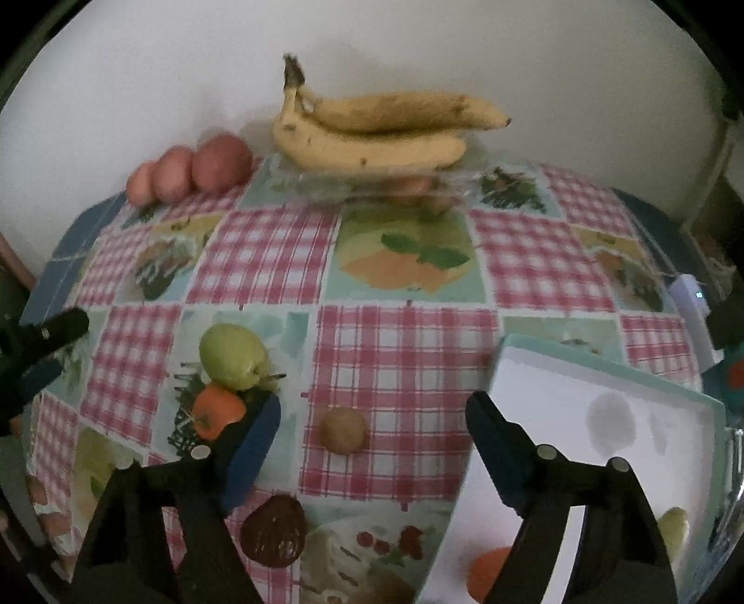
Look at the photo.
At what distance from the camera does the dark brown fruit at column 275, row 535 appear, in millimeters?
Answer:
about 108 mm
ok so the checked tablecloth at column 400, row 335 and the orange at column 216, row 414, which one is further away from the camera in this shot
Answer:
the checked tablecloth
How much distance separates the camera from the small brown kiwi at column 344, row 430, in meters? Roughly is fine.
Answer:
about 0.14 m
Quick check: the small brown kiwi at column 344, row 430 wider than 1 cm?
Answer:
yep
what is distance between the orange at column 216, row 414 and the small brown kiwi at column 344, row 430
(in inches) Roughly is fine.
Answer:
about 3 in
